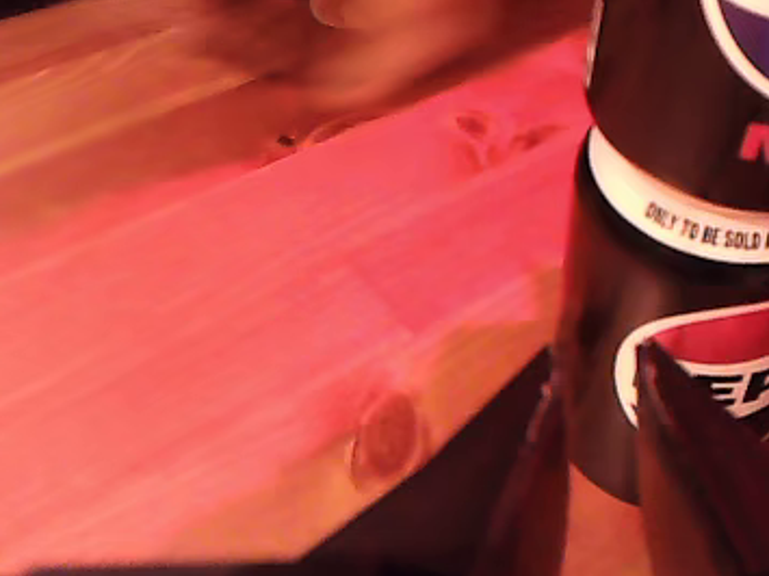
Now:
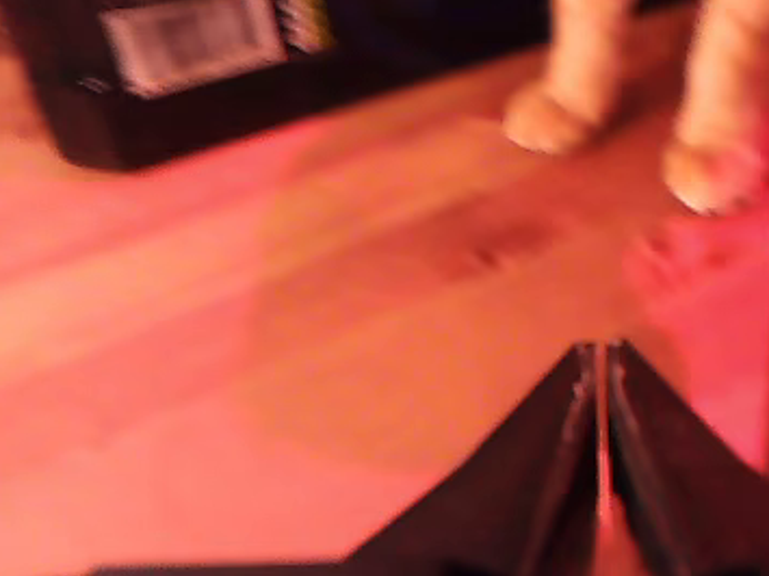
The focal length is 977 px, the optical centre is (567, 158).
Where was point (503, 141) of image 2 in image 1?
[305, 18]
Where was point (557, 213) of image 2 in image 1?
[362, 94]
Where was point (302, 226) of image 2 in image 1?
[72, 110]
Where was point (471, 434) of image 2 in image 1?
[265, 320]
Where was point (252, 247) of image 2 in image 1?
[13, 134]
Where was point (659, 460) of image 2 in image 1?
on the gripper
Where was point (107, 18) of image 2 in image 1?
out of view
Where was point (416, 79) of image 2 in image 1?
out of view
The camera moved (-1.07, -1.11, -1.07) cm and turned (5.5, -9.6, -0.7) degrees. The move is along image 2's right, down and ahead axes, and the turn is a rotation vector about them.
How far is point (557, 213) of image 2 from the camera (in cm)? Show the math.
In image 1: (362, 94)
Lens distortion: small
Corrected for the turn = (362, 94) rotated by (-5.5, 9.6, 0.7) degrees = (529, 187)
Disparity in x = 529 - 557 = -28 px
Pixels from centre = 529 - 567 = -38 px
Depth = (focal length * move right - pixels from centre * move ahead) / disparity = (977 * (-1.07) - (-38) * (-1.07)) / (-28) = (-1045.39 - 40.66) / (-28) = -1086.05 / (-28) = 38.8 cm
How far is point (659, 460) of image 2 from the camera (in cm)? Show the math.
In image 1: it moves with the camera, so can't triangulate
Estimated depth: about 9.7 cm
